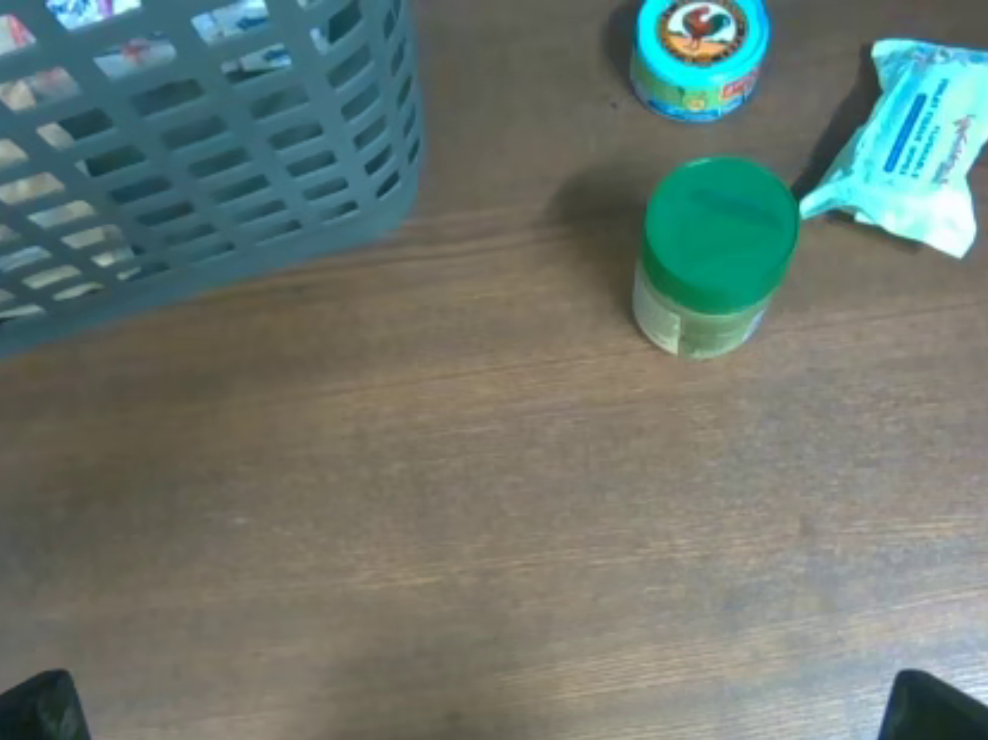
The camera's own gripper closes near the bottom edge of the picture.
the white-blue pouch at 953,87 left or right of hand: right
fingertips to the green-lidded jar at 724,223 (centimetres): 29.0
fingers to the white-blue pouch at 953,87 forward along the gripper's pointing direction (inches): 14.3
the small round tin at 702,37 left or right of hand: right
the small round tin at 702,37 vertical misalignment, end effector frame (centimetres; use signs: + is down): -9.1
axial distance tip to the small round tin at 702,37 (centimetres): 40.6
